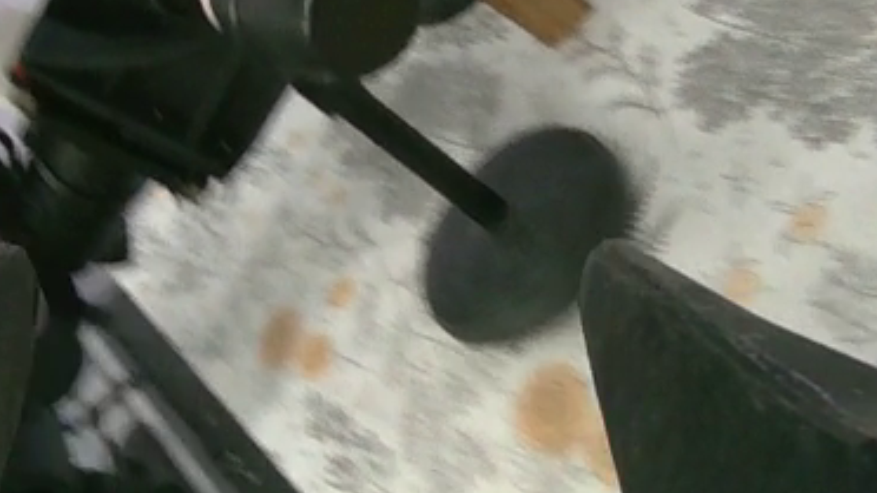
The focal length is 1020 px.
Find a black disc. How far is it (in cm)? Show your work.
Pixel: (500, 279)
Edges: (450, 331), (600, 143)
Apparent size = √((600 − 450)² + (331 − 143)²) = 241 px
Real size ≈ 11.3 cm
Depth = focal length × real size / apparent size = 1020 × 11.3 / 241 = 47.8 cm
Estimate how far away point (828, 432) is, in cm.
7.9
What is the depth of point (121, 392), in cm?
73.2
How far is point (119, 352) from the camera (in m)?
0.766
